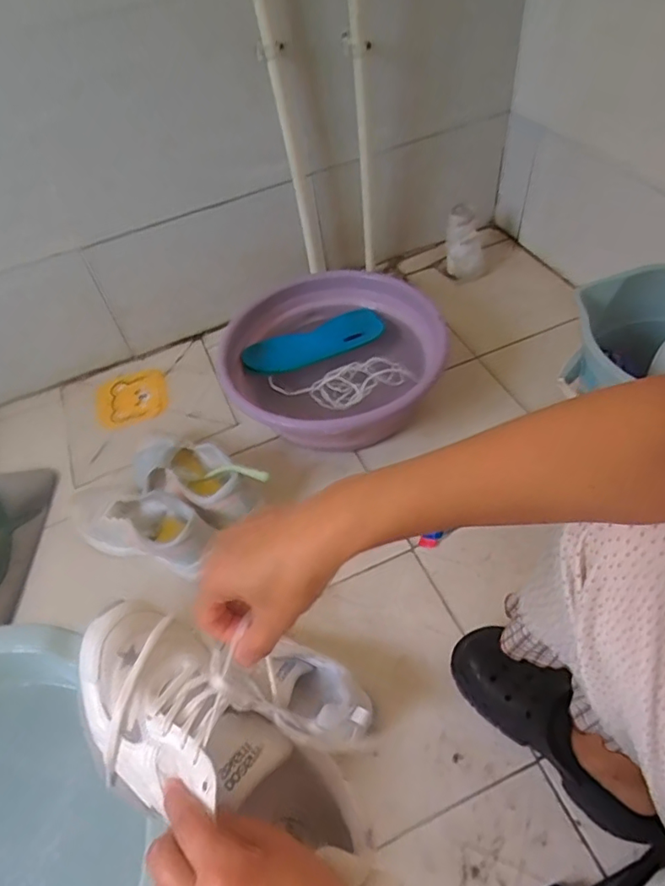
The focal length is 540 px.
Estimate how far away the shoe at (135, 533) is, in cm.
81.4
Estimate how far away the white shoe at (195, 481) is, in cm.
85.0
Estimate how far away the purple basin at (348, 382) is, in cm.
95.3
